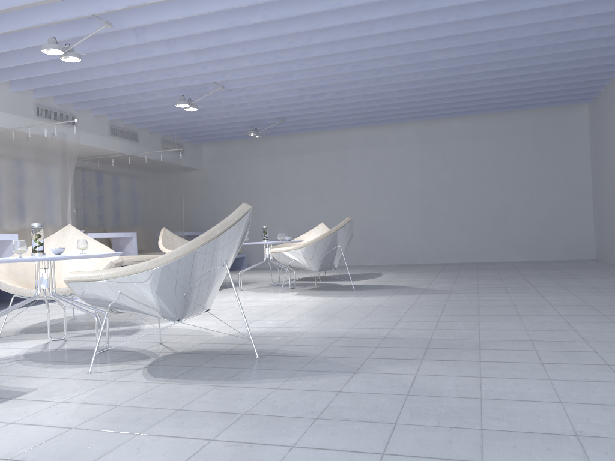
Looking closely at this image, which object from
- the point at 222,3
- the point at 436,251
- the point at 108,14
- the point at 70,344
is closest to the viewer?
the point at 70,344

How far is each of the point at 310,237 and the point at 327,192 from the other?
2.78m

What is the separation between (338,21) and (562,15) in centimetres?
204

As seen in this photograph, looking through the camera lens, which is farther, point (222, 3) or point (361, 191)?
point (361, 191)

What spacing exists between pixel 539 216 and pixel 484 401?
7835 mm

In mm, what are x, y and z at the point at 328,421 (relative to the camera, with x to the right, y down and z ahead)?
(65, 598, 1666)

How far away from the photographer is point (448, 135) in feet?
30.5

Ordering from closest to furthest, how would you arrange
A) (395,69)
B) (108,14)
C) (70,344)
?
(70,344) < (108,14) < (395,69)

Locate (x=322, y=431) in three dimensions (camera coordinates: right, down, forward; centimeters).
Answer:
(5, 60, 158)

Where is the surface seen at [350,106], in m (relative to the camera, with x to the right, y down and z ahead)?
(0.64, -1.85, 7.94)

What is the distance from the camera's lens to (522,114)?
8931 millimetres

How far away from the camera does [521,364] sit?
2.25 metres

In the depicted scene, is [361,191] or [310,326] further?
[361,191]

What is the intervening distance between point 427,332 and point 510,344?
0.52 metres

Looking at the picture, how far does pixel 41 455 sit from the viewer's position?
1.49 metres

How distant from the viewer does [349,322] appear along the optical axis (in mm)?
3505

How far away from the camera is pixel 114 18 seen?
183 inches

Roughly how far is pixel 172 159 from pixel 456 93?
14.0ft

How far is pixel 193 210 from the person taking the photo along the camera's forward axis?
1083cm

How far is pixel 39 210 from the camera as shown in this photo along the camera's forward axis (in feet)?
19.8

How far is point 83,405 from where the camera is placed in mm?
1946

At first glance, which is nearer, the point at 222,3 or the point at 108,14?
the point at 222,3

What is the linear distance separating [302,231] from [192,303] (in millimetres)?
7619
